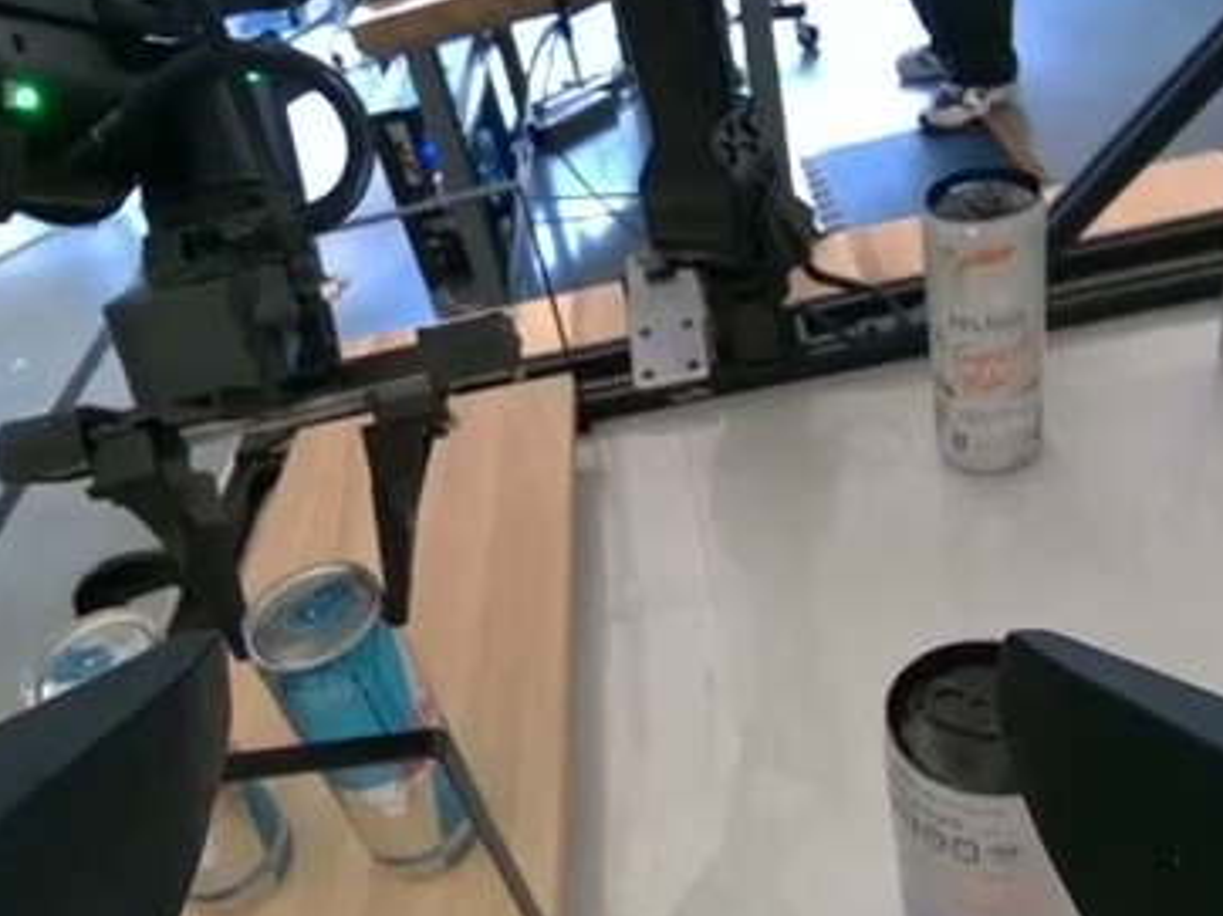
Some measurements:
What's the biggest dimension of the white can at x=981, y=204? 6 inches
Ignore everything else; how wide is the white can at x=981, y=204? 2 inches
Do you think the silver-and-blue canned beverage at x=326, y=650 or the white can at x=981, y=204 is closer to the camera? the silver-and-blue canned beverage
Estimate the distance that separates the white can at x=981, y=204 and the silver-and-blue canned beverage at x=326, y=650. 15 inches
